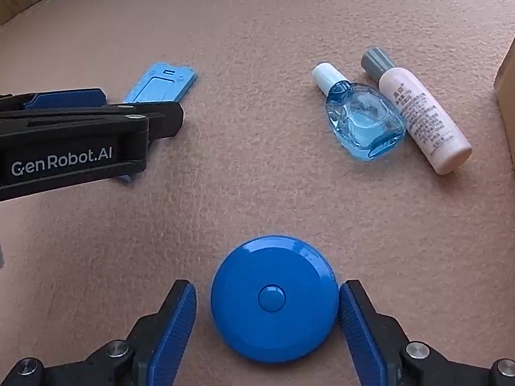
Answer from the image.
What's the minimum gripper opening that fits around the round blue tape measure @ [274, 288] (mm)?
About 48 millimetres.
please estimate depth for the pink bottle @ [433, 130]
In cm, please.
About 12.1 centimetres.
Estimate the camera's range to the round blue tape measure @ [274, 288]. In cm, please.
About 11.6 centimetres.
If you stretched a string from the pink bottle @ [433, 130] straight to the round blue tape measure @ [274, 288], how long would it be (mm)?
About 92 millimetres.
